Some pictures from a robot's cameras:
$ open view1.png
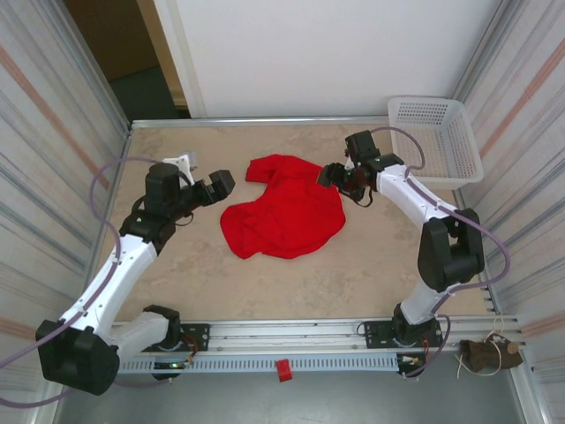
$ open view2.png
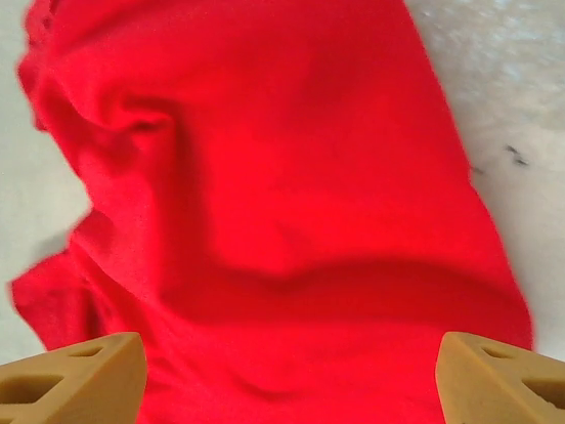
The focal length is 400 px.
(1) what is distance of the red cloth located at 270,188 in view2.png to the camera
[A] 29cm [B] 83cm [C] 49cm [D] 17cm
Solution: [D] 17cm
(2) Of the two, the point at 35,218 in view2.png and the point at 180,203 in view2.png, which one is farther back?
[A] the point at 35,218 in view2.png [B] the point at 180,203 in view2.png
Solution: [A] the point at 35,218 in view2.png
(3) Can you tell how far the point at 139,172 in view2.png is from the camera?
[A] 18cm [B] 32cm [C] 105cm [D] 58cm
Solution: [A] 18cm
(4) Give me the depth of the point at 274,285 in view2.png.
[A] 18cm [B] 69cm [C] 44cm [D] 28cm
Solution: [A] 18cm
